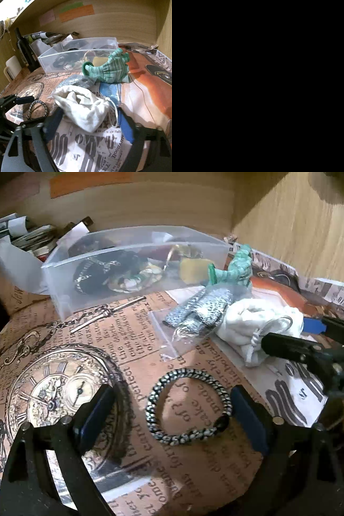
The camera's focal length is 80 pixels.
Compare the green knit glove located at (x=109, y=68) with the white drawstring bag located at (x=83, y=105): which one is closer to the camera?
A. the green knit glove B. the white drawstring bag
B.
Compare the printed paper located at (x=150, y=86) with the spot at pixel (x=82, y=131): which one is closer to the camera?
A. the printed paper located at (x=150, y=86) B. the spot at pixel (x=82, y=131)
B.
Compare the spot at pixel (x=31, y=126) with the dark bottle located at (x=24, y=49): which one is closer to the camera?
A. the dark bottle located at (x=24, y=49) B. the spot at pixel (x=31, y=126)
B.
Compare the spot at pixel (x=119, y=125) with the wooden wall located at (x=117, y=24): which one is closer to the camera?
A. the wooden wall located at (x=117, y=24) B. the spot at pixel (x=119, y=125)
B.
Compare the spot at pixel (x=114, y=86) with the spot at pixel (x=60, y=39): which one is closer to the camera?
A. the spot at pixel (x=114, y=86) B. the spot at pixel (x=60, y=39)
A.
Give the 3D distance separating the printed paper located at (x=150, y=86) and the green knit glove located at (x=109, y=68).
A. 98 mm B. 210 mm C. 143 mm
A.
